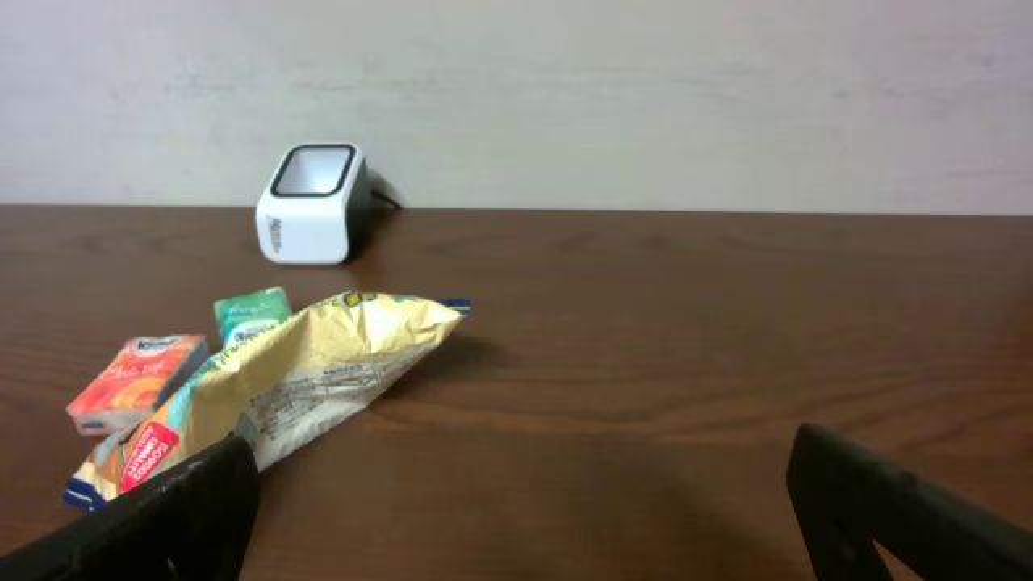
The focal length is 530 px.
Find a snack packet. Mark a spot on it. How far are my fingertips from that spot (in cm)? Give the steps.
Where the fingertips would meet: pixel (510, 480), depth ≈ 9.5 cm
Snack packet: pixel (275, 389), depth ≈ 27.9 cm
Forward = object depth - fingertip depth = 27.9 - 9.5 = 18.4 cm
Right of the fingertips ≈ -12.6 cm
Down from the fingertips ≈ 1.9 cm
Straight-line distance = √(forward² + right² + down²) = √(18.4² + (-12.6)² + 1.9²) = 22.4 cm
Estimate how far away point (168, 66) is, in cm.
56.5
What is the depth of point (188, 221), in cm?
60.7
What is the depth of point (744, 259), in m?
0.49
